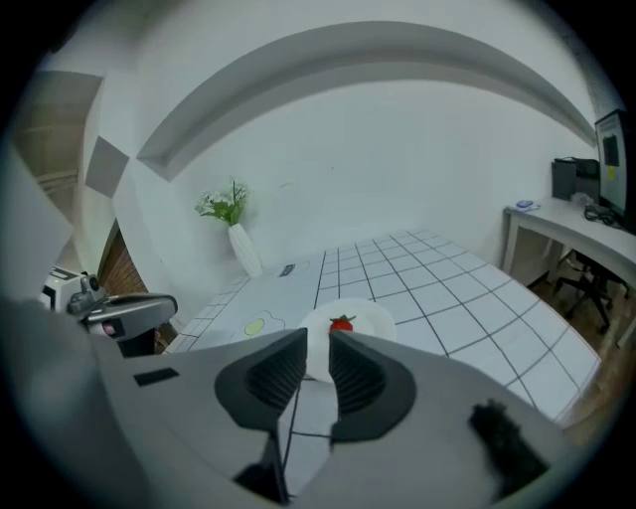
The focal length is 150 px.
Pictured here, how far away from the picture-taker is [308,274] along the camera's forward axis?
44.0 centimetres

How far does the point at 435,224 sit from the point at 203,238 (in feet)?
3.354

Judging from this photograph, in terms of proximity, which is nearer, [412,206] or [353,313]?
[353,313]

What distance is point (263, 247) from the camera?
23.79 inches

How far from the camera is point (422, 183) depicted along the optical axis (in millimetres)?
446

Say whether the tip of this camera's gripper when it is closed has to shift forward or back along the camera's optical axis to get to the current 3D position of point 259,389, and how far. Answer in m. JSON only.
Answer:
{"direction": "back", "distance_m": 0.052}

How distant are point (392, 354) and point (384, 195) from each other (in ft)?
1.722

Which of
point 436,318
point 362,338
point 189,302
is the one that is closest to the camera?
point 362,338

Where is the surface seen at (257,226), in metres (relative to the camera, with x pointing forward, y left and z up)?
(0.571, 0.247, 0.112)

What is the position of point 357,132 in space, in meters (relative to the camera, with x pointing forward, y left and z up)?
(0.408, -0.124, 0.401)

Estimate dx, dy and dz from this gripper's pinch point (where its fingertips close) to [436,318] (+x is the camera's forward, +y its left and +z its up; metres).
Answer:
(0.069, -0.178, -0.041)

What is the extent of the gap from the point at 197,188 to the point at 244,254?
0.399 metres

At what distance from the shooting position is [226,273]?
679 mm

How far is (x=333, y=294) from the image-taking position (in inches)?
12.44

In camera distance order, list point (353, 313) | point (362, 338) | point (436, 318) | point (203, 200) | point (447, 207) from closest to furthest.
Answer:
point (362, 338)
point (436, 318)
point (353, 313)
point (203, 200)
point (447, 207)

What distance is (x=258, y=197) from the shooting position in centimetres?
52.5

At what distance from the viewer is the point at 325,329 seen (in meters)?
0.225

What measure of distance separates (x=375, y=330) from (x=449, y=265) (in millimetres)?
228

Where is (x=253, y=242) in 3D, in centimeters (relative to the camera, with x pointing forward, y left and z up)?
(60.0, 27.6, 5.1)

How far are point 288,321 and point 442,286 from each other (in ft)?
0.976

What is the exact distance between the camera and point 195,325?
1.102 ft

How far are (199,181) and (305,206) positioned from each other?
0.493 meters

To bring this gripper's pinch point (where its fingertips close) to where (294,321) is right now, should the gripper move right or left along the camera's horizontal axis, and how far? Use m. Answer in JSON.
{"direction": "left", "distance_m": 0.041}

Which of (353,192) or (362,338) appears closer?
(362,338)

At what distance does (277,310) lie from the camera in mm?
320

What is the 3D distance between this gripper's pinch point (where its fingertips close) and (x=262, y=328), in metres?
0.223

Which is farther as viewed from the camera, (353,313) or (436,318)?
(353,313)
